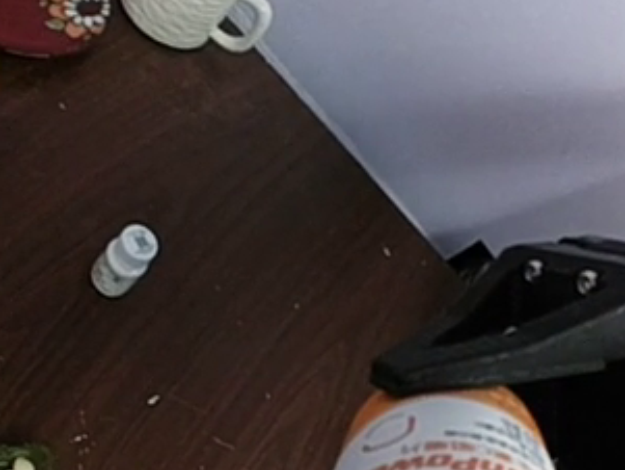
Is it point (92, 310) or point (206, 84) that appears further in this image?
point (206, 84)

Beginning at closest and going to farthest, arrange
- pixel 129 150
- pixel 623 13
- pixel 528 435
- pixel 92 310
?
pixel 528 435, pixel 92 310, pixel 129 150, pixel 623 13

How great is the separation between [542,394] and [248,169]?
43.9 cm

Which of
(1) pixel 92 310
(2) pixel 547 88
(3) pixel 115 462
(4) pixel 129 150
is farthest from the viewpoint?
(2) pixel 547 88

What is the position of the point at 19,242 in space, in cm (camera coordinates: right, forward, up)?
(-19.4, 43.8, -0.1)

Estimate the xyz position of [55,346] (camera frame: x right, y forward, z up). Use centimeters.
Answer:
(-16.3, 41.8, -6.5)

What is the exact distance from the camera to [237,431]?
0.470m

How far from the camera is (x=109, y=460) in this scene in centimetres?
40.2

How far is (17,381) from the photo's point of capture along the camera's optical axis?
39.1 cm

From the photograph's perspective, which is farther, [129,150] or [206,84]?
[206,84]

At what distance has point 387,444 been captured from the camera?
0.124 meters

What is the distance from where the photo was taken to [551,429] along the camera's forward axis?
8.12 inches

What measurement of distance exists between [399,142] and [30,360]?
1.584 feet

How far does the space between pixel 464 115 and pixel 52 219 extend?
435 millimetres

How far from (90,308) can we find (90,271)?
1.10 inches

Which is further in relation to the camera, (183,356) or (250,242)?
(250,242)

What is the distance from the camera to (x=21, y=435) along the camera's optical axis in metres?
0.376

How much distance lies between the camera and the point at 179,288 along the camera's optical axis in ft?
1.650

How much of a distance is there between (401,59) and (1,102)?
0.407 metres

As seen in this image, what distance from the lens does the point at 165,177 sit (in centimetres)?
54.5

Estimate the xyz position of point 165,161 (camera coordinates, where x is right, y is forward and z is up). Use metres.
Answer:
(-0.119, 0.555, 0.060)

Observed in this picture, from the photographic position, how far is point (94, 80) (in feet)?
1.798
